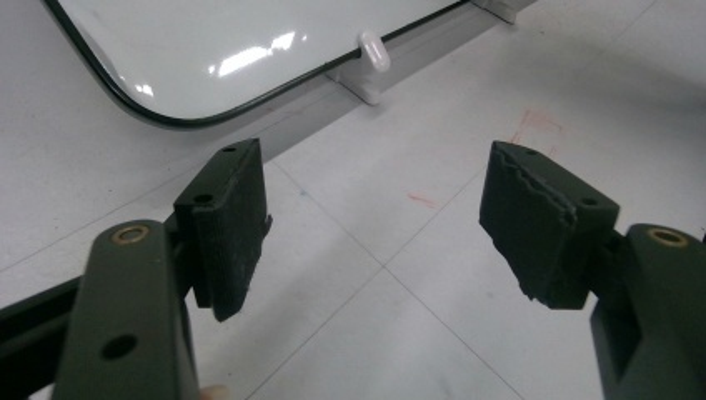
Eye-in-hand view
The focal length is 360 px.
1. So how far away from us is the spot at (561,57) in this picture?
11.1 inches
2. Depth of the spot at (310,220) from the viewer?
6.3 inches
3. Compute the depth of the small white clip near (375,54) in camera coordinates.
7.3 inches
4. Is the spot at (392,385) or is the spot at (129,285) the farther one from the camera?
the spot at (392,385)
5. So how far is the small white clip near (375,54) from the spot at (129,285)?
6.3 inches
